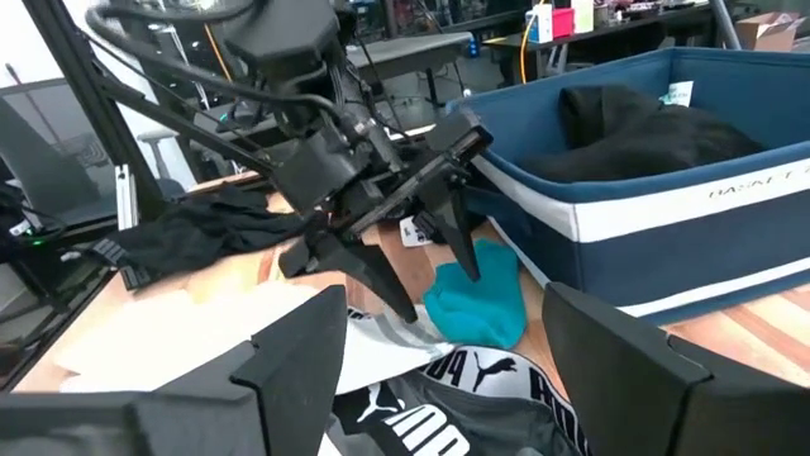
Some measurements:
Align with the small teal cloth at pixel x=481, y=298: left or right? right
